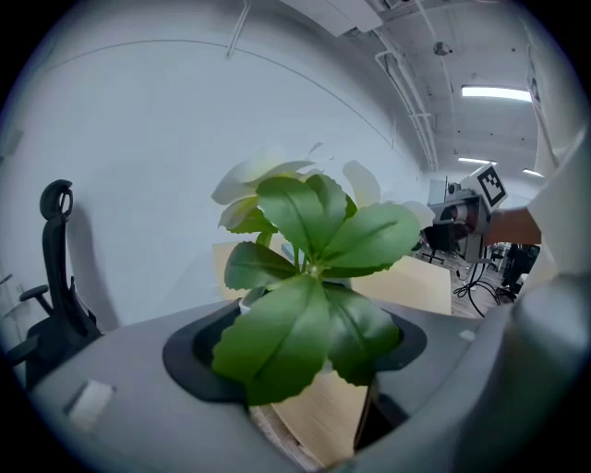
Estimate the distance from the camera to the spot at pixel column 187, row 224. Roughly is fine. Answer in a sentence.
The spot at pixel column 187, row 224 sits about 0.7 meters away.
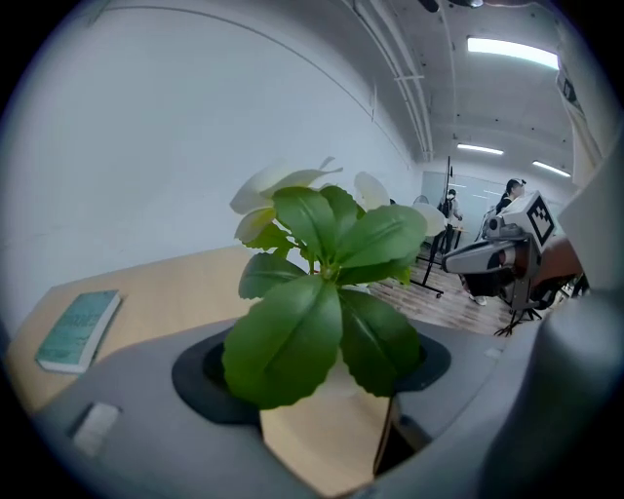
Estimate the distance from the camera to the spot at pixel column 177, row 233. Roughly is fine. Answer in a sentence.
The spot at pixel column 177, row 233 sits about 0.5 meters away.
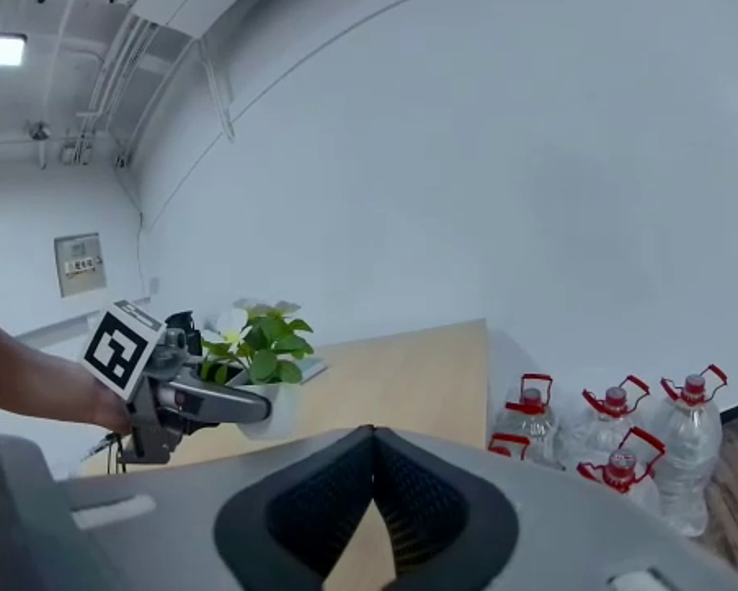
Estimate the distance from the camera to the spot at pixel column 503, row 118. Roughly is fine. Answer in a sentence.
The spot at pixel column 503, row 118 sits about 0.7 meters away.
